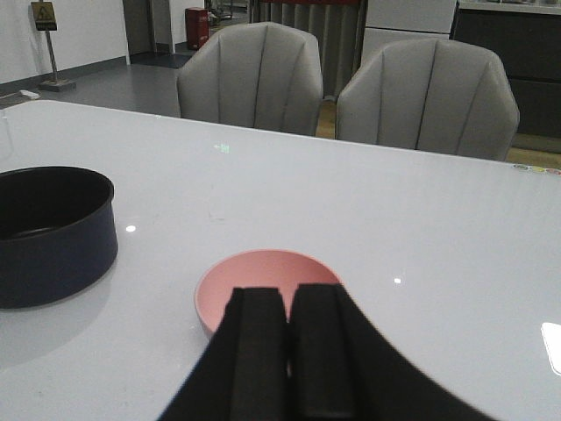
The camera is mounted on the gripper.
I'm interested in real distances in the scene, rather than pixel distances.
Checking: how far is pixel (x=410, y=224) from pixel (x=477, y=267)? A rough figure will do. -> 11 cm.
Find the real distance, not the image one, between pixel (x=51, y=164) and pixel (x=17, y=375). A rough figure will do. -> 47 cm.
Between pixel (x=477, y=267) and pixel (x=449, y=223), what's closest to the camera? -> Pixel (x=477, y=267).
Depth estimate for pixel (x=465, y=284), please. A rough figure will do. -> 49 cm.
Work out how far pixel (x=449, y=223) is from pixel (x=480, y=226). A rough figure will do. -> 4 cm.
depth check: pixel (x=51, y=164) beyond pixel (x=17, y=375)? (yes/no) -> Yes.
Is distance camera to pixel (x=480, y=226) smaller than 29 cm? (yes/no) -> No.
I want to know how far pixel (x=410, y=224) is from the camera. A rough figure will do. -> 61 cm.
